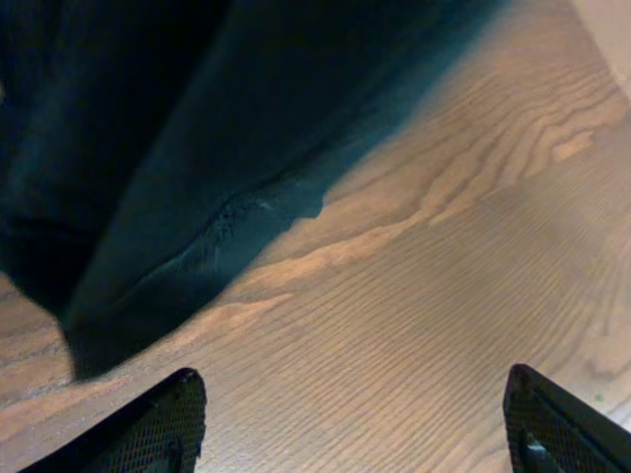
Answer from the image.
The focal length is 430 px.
Input: How much does the wrist need to advance for the fingertips to be even with the dark fabric at column 140, row 214 (millimeters)?
Output: Looks like 151mm.
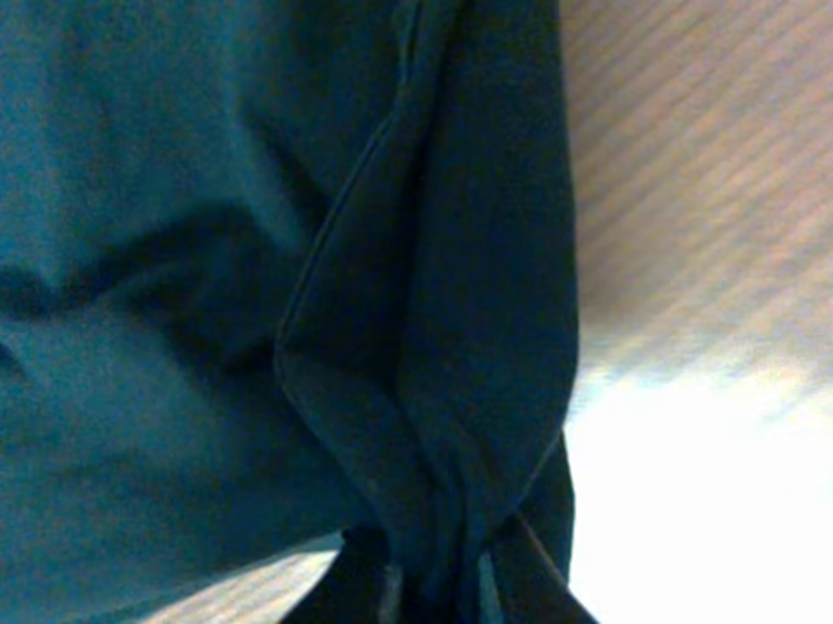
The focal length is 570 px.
Input: How much does the wrist need to advance for the fingertips to be even with the dark fabric at column 233, row 266 (millimeters)?
Output: Looks like 71mm.
